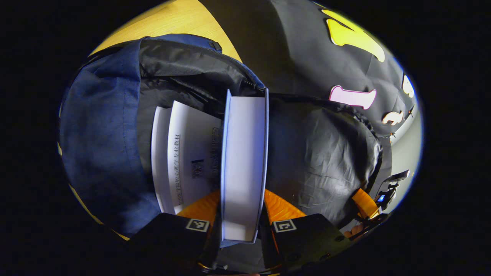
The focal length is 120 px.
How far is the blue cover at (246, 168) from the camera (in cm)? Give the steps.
Actual size ≈ 3.3 cm
Edges: (221, 167), (265, 169)
Size in the image = √((265 - 221)² + (169 - 167)²) = 44 px
Distance = focal length · actual size / size in the image = 120 · 3.3 / 44 = 9.0 cm
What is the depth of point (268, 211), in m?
0.08
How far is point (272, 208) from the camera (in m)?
0.08
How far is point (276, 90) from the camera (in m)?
0.52
